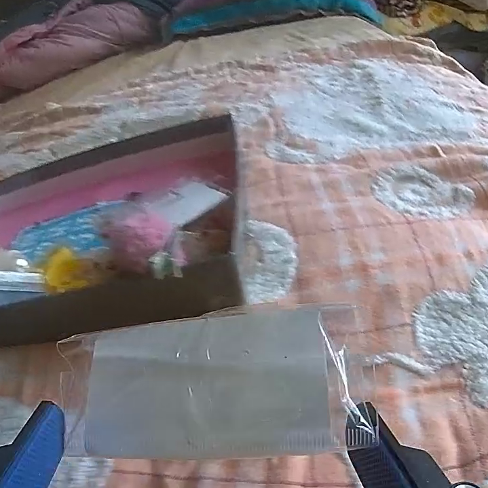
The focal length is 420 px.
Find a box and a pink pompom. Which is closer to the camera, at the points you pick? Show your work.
Box: at (113, 171), depth ≈ 40.3 cm
Pink pompom: at (135, 235), depth ≈ 21.2 cm
Compare the depths: 21.2 < 40.3
Closer to the camera: pink pompom
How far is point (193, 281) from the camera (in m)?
0.214
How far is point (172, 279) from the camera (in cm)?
21.3
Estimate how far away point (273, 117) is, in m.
0.438
